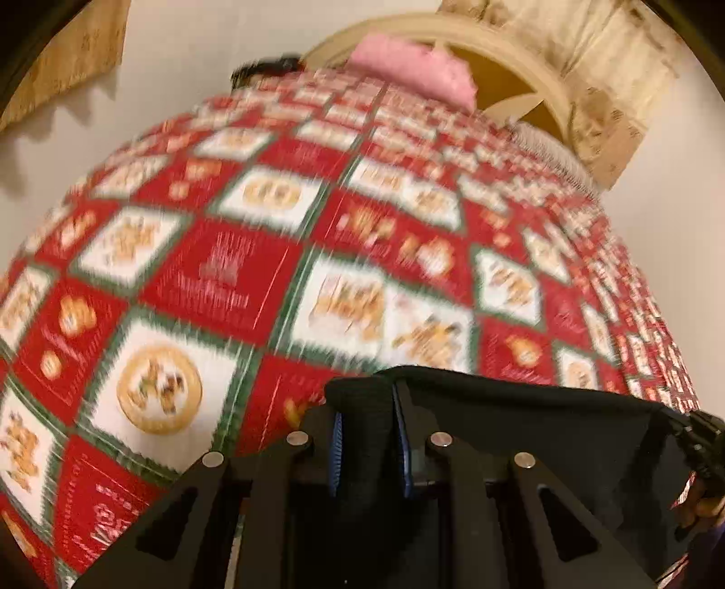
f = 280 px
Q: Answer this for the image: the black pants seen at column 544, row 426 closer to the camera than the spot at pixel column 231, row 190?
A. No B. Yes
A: B
